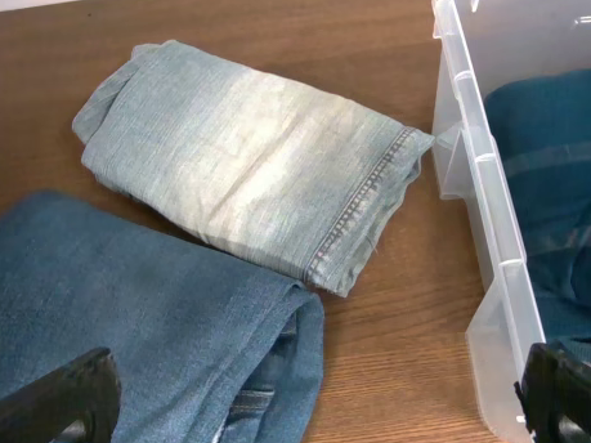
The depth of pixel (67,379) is 8.0cm.
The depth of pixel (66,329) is 25.7cm.
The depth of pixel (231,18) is 46.1cm.
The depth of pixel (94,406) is 8.9cm.
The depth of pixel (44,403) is 7.4cm.
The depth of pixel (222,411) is 23.1cm.
